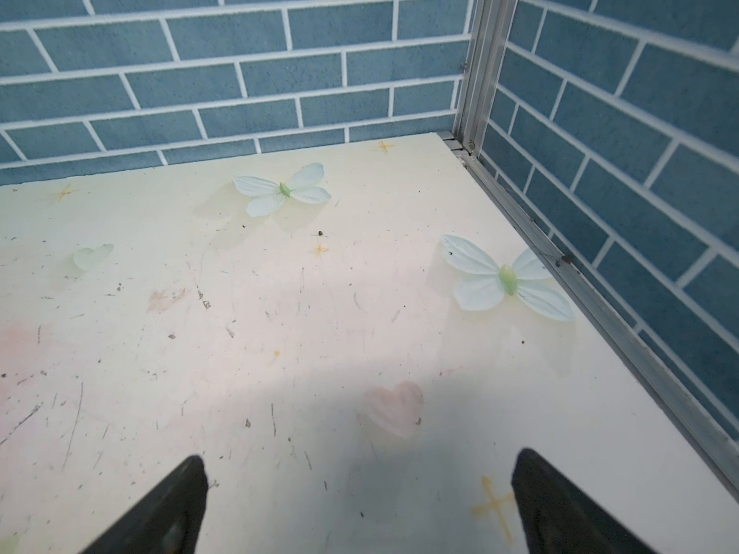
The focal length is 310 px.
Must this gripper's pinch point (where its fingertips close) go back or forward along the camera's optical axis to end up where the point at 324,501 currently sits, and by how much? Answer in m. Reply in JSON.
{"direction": "forward", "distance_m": 0.062}

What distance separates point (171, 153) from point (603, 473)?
0.515m

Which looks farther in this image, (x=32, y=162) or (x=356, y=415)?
(x=32, y=162)

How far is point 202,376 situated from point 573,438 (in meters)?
0.226

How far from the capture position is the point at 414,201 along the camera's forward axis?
0.334 meters

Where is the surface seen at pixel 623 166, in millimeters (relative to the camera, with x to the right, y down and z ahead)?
(213, -87, 277)

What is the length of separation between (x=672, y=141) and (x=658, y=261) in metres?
0.084

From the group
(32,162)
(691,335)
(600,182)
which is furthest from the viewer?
(32,162)

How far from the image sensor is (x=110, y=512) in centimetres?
14.9

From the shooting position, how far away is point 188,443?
0.171 metres

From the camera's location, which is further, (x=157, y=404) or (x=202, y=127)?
(x=202, y=127)

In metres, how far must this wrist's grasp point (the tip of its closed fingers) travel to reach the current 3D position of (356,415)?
0.094

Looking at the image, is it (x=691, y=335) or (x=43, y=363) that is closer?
(x=43, y=363)

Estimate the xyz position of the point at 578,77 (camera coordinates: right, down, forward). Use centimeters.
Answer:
(19.2, -17.3, 30.6)

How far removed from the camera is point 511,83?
397 millimetres

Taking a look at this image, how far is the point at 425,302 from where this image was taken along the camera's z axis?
24.4cm

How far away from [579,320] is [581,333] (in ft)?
0.037

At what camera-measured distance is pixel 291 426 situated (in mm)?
178

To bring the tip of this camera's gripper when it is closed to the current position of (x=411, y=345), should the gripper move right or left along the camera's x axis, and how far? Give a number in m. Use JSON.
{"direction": "right", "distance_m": 0.034}

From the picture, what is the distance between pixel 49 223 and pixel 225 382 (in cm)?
28.6

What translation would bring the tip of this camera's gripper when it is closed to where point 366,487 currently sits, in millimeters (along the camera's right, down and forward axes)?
(3, 49, 67)

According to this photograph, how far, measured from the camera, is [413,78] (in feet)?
1.395

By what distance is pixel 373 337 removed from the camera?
0.725 feet

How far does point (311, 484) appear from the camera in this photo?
159 mm

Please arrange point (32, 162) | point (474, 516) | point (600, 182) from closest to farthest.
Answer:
point (474, 516) → point (600, 182) → point (32, 162)

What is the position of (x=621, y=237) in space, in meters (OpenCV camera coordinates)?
(0.221, -0.032, 0.287)

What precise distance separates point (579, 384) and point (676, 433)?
0.050 m
